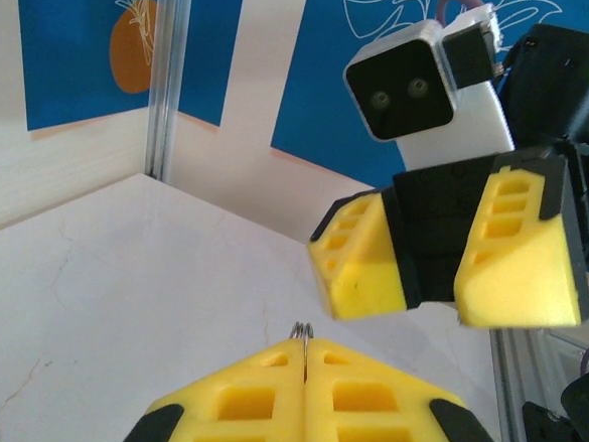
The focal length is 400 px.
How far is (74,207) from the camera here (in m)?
0.640

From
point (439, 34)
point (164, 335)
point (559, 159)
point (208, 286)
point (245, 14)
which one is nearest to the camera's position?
point (559, 159)

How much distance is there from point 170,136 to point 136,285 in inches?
15.22

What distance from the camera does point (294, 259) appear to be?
67.5cm

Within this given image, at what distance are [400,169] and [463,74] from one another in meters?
0.521

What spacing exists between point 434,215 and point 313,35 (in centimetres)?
54.8

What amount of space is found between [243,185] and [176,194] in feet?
0.427

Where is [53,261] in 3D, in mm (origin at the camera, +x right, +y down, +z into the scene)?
(-320, 53, 528)

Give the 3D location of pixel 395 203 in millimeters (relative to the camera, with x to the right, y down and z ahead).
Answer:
(49, -8, 193)

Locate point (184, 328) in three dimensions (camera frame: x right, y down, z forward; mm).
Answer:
(-134, 132, 489)

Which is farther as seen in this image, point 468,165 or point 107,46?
point 107,46

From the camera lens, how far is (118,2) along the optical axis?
60.2 cm

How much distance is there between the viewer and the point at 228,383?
0.072 m

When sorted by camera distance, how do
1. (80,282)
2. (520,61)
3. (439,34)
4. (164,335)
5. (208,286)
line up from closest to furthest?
(439,34) < (520,61) < (164,335) < (80,282) < (208,286)

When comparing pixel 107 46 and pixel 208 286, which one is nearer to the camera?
pixel 208 286

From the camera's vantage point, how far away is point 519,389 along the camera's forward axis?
0.537m

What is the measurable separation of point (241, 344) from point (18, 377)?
226 mm

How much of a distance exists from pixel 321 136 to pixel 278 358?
2.125 ft

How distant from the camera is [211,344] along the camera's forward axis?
0.478 metres

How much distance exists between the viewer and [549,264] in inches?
4.41

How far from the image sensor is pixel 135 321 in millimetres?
478

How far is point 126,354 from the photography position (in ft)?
1.431

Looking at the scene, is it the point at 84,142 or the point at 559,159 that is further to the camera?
the point at 84,142
